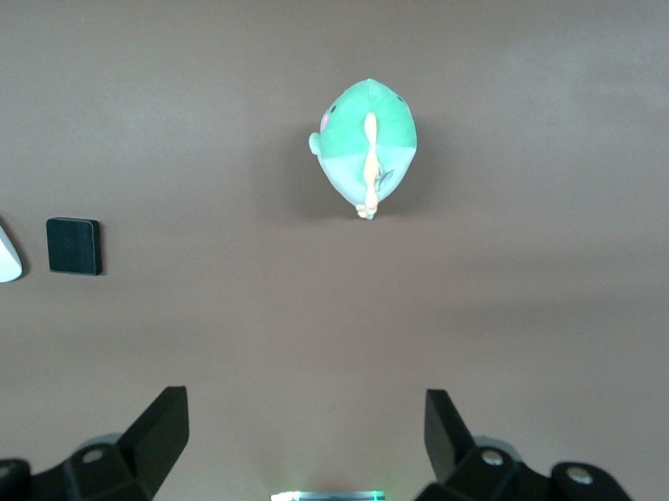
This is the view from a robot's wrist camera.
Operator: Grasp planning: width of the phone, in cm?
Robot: ~7.8 cm
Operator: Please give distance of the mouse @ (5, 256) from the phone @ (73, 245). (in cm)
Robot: ~11.2 cm
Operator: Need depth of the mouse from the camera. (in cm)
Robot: ~61.1 cm
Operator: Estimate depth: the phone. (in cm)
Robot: ~60.2 cm
